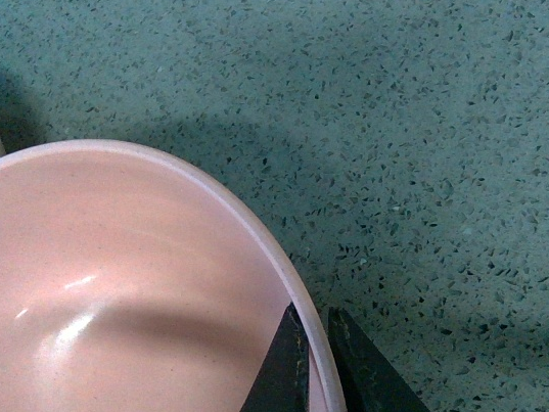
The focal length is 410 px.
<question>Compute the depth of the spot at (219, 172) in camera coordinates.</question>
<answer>I'd say 6.3 inches.</answer>
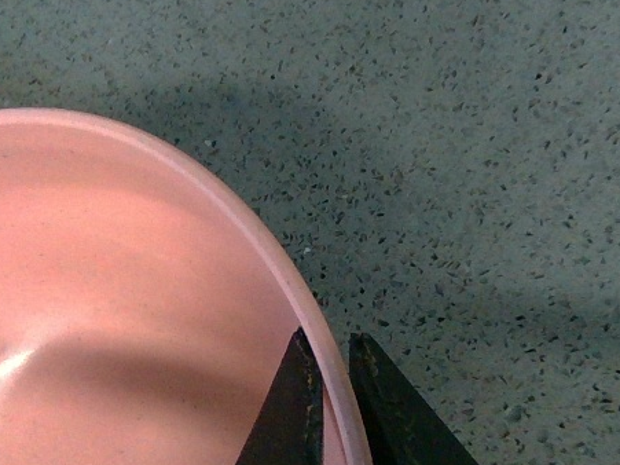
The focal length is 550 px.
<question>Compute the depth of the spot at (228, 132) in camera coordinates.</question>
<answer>I'd say 7.6 inches.</answer>
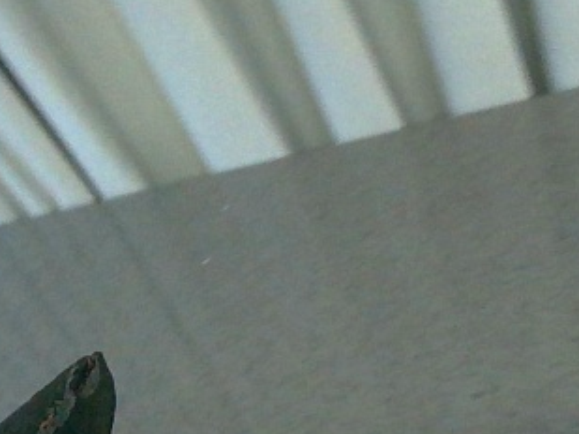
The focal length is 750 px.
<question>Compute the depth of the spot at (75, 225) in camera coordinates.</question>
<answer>I'd say 27.3 inches.</answer>
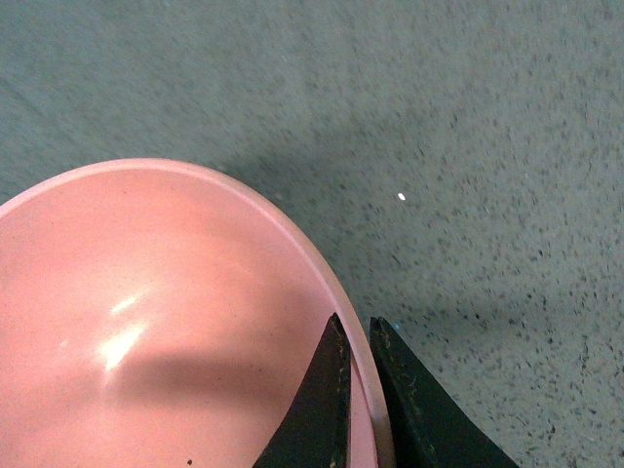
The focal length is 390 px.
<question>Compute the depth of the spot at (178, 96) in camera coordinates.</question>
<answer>I'd say 10.8 inches.</answer>
